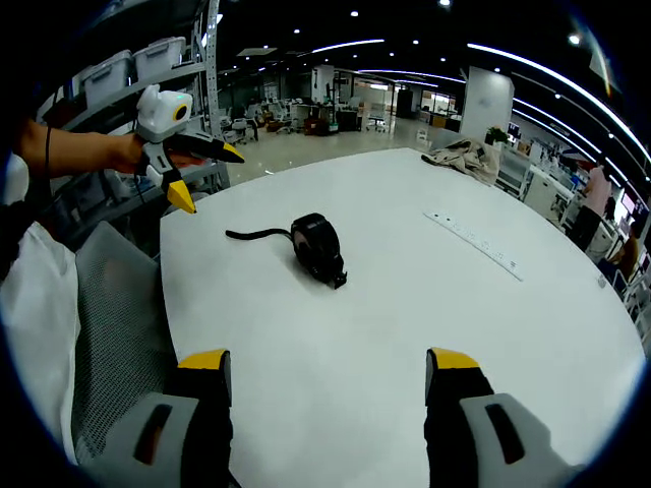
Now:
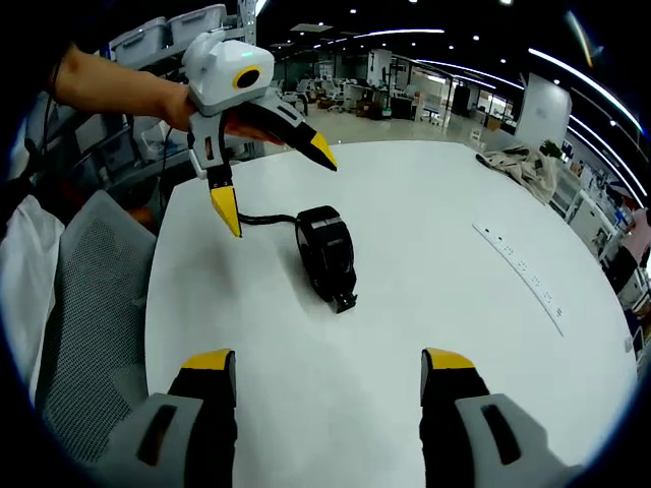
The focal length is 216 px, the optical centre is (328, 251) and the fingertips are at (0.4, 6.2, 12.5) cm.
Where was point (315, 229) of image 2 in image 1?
[310, 228]
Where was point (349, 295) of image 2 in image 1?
[340, 274]
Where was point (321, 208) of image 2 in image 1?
[311, 215]
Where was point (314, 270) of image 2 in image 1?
[312, 261]
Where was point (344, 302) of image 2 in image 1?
[338, 279]
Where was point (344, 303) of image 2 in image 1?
[338, 280]
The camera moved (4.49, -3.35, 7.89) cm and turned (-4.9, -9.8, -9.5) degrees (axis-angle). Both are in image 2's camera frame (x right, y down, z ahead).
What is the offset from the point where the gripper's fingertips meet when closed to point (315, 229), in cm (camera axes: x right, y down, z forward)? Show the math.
Same point in image 1: (310, 228)
Lens distortion: small
With the camera's turn undone = (310, 228) rotated by (4.9, 9.8, 9.5) degrees = (353, 209)
Shift in x = 353 - 315 = 38 px
Pixels from centre = 353 - 328 = 25 px
Depth = (focal length * move right - pixels from centre * move ahead) / shift = (216 * 4.49 - 25 * 7.89) / 38 = (969.84 - 197.25) / 38 = 772.59 / 38 = 20.3 cm
Right of the camera = (x - centre x) * depth / focal length = (315 - 328) * 20.3 / 216 = -1.2 cm
Down from the camera = (y - centre y) * depth / focal length = (229 - 251) * 20.3 / 216 = -2.1 cm
Offset = (right, down, depth) - fingertips = (-1.2, -2.1, 20.3) - (0.4, 6.2, 12.5) = (-1.6, -8.3, 7.8) cm
Would the fingertips close on that exact spot? no
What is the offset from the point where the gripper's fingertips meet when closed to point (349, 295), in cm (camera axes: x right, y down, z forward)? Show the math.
Same point in image 1: (340, 274)
Lens distortion: small
With the camera's turn undone = (340, 274) rotated by (4.9, 9.8, 9.5) degrees = (375, 261)
Shift in y = 261 - 295 = -34 px
Pixels from centre = 261 - 251 = 10 px
Depth = (focal length * move down - pixels from centre * move ahead) / shift = (216 * (-3.35) - 10 * 7.89) / (-34) = (-723.6 - 78.9) / (-34) = -802.5 / (-34) = 23.6 cm
Right of the camera = (x - centre x) * depth / focal length = (349 - 328) * 23.6 / 216 = 2.3 cm
Down from the camera = (y - centre y) * depth / focal length = (295 - 251) * 23.6 / 216 = 4.8 cm
Offset = (right, down, depth) - fingertips = (2.3, 4.8, 23.6) - (0.4, 6.2, 12.5) = (1.9, -1.4, 11.1) cm
Would the fingertips close on that exact spot? no
